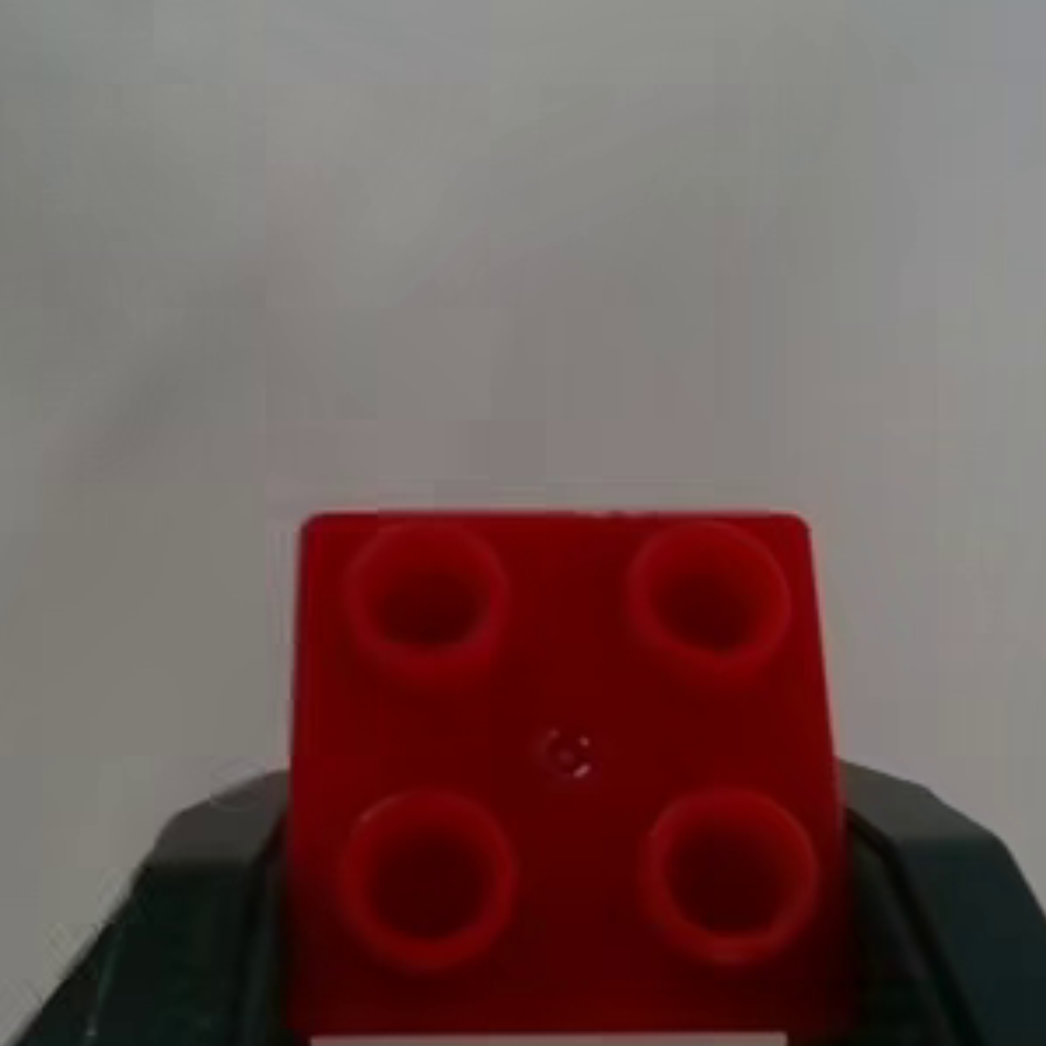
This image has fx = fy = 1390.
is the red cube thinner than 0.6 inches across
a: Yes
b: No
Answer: b: No
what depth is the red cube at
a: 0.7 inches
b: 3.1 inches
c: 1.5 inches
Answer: b: 3.1 inches
